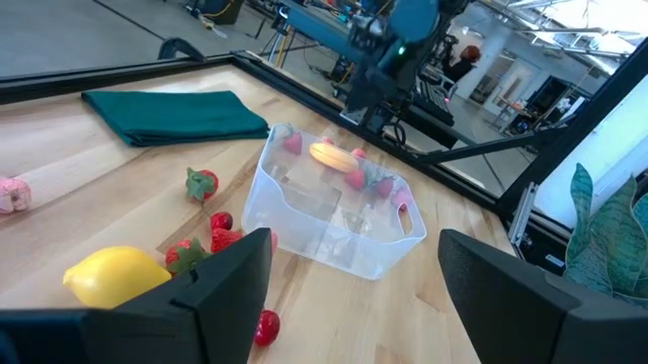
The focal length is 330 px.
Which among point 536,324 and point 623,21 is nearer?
point 536,324

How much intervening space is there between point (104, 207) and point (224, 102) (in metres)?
0.276

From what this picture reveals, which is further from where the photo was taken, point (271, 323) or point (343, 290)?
point (343, 290)

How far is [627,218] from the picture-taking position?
0.952ft

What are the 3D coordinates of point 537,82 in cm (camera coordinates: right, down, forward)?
(201.2, -99.0, 310.5)

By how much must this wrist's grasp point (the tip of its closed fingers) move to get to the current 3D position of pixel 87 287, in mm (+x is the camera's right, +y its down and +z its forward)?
(-156, 43, 88)

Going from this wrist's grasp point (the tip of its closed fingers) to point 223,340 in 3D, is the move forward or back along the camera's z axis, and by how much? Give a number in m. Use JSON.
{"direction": "back", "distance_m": 0.041}

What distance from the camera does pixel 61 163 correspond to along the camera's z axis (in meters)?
0.283

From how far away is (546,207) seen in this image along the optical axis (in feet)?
2.492

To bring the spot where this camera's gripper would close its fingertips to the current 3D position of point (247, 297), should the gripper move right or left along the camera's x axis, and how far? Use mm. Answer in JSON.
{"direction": "left", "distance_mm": 30}

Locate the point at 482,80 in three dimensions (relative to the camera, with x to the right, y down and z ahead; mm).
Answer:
(1566, -1061, 3277)

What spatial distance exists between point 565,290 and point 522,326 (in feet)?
0.037

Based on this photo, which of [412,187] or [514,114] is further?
[514,114]

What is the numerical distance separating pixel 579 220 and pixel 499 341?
0.356 m

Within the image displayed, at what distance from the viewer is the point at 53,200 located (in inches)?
10.00

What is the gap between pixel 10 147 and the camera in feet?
0.897

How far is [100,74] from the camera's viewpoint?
41.2 cm

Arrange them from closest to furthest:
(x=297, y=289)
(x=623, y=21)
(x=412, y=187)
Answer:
(x=297, y=289)
(x=412, y=187)
(x=623, y=21)

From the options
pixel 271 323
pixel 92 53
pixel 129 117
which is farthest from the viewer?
pixel 92 53

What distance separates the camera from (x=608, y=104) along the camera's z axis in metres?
0.630

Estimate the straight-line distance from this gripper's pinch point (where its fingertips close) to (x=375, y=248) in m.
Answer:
0.226

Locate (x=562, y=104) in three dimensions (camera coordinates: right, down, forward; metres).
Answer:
(2.230, -0.768, 3.069)

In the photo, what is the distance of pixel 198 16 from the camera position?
125.56 inches

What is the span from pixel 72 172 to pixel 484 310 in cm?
33.0

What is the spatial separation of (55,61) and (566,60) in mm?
3970

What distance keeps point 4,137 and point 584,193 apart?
1.902 feet

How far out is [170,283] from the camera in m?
0.067
